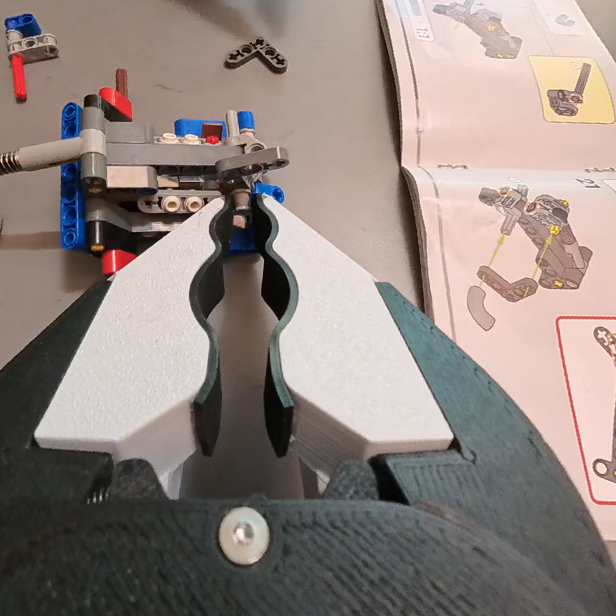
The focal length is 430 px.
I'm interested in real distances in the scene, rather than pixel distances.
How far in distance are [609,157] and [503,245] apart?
0.251ft

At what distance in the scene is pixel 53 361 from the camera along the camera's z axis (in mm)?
72

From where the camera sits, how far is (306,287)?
95mm

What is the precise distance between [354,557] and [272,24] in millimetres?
226

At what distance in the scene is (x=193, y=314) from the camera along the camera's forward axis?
84 millimetres

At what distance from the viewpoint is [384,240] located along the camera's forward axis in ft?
0.583

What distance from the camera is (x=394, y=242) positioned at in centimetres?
17.9

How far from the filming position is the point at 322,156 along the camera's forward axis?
0.184 metres

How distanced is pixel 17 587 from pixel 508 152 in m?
0.213

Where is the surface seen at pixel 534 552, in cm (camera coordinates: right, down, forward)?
(2.6, 2.8, 6.2)

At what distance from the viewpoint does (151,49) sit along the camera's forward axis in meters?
0.184

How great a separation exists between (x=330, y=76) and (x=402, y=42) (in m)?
0.037

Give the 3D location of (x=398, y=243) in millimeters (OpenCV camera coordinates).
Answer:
(35, -28, 179)

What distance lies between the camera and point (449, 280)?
169mm

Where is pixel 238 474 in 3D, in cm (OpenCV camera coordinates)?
(-2.4, 5.3, 14.9)

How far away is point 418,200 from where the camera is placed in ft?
0.564
